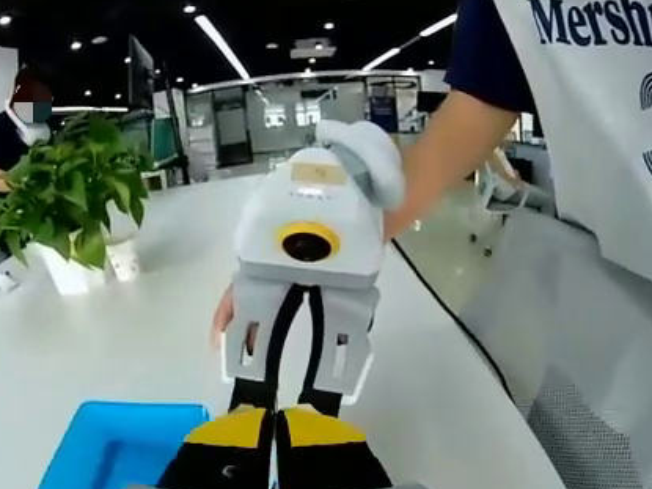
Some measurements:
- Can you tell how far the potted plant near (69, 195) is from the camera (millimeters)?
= 377
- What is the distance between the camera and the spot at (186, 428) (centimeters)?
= 22.1
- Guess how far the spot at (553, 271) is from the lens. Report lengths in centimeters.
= 28.9
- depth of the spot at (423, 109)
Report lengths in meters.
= 4.793
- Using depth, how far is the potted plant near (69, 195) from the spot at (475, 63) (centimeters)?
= 54.7
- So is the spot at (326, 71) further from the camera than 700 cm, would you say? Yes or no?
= no
